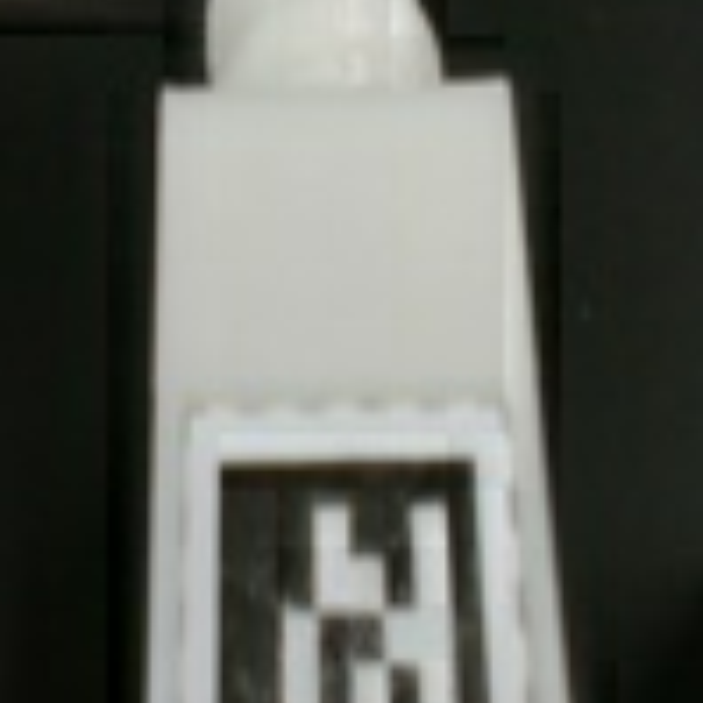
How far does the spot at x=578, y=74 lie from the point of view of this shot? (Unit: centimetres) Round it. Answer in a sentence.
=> The estimated depth of the spot at x=578, y=74 from the camera is 14 cm.
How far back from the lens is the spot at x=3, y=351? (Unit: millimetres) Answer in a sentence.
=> The spot at x=3, y=351 lies at roughly 126 mm from the camera.
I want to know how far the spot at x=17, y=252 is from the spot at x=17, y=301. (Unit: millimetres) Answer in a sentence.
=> Between the spot at x=17, y=252 and the spot at x=17, y=301, the distance is 4 mm.
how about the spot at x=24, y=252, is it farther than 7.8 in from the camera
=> No
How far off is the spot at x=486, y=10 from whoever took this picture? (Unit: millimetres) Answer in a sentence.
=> The spot at x=486, y=10 appears at a camera distance of 143 mm.
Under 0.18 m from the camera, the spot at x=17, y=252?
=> Yes
